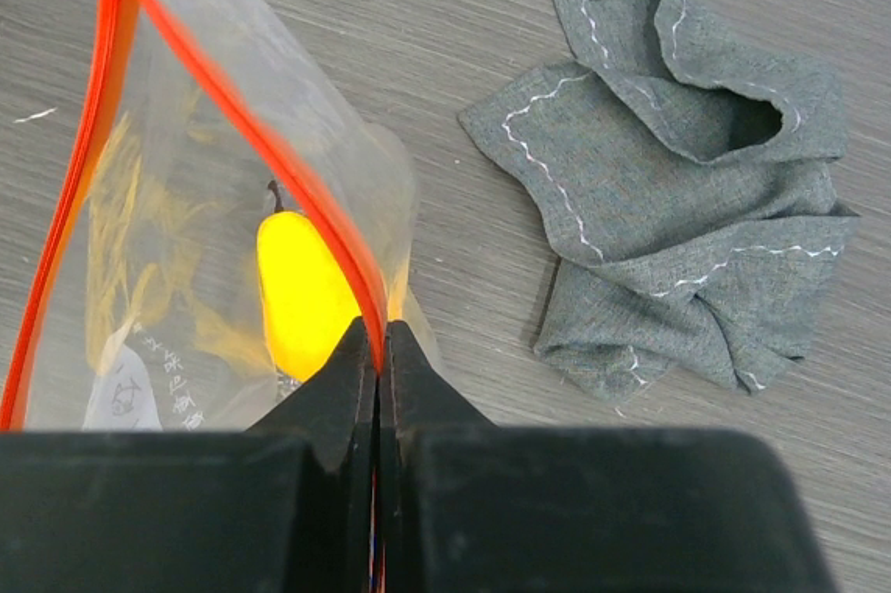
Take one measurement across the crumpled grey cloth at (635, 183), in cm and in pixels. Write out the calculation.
Physical size ~ 23.5 cm
Edges: (490, 96), (822, 295)
Size in pixels = sqrt((822 - 490)**2 + (295 - 96)**2) = 387 px
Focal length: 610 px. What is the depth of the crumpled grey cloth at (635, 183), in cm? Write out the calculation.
Distance = focal length * physical size / size in pixels = 610 * 23.5 / 387 = 37.0 cm
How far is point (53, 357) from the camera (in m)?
0.365
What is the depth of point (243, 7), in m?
0.390
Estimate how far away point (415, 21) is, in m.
0.400
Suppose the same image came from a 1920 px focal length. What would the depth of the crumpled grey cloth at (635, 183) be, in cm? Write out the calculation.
Distance = focal length * physical size / size in pixels = 1920 * 23.5 / 387 = 116.6 cm
